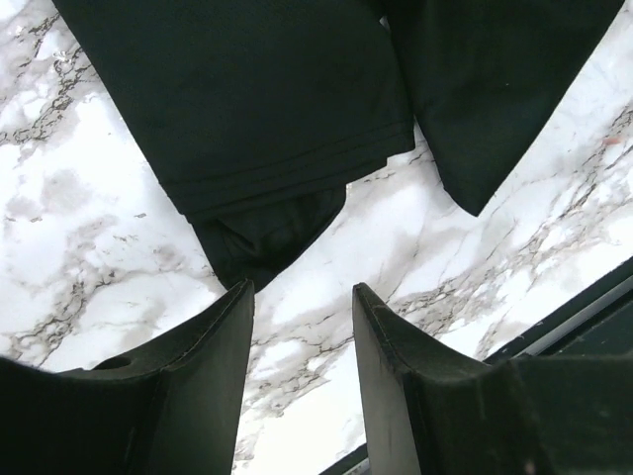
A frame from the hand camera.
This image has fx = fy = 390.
Q1. Looking at the image, how far left or right of the fingertips is the garment located at 258,106? Tell me briefly.
A1. Approximately 2.3 centimetres left.

Q2. What forward distance along the tool axis separates the fingertips from the garment located at 258,106? Answer in a sentence.
A2. I'd say 9.3 centimetres.

